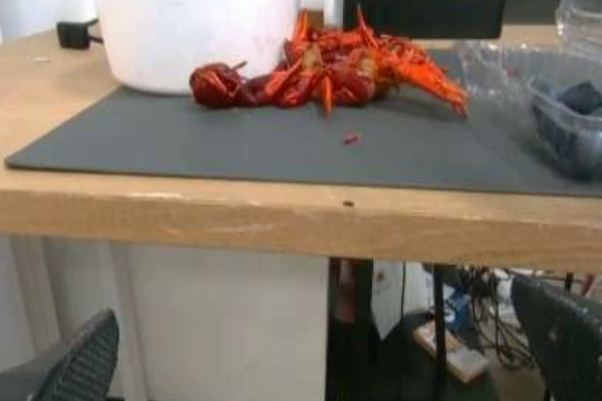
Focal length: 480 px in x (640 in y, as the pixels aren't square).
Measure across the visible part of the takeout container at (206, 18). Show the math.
Real size ≈ 18.4 cm
Edges: (99, 18), (295, 18)
Size in the image = 295 − 99 = 196 px
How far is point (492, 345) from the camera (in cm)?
143.5
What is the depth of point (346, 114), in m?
0.384
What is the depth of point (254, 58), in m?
0.438
